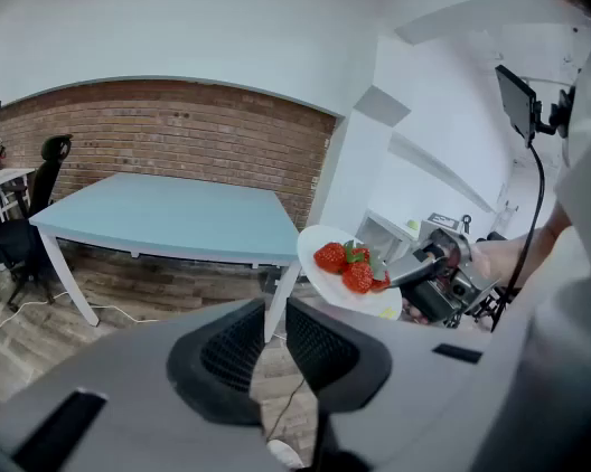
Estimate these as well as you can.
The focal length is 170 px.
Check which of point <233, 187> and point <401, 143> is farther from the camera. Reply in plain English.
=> Point <401, 143>, by depth.
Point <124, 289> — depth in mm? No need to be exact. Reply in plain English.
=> Maybe 841 millimeters.
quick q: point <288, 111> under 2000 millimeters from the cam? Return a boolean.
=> True
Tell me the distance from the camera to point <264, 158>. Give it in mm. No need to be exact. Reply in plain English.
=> Its depth is about 1114 millimeters.
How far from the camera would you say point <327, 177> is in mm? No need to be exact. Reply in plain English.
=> 1242 millimeters from the camera.
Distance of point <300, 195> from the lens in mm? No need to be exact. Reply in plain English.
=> Somewhere near 1365 millimeters.
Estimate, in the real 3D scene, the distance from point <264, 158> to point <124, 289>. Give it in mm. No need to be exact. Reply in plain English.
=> I'd say 1411 millimeters.
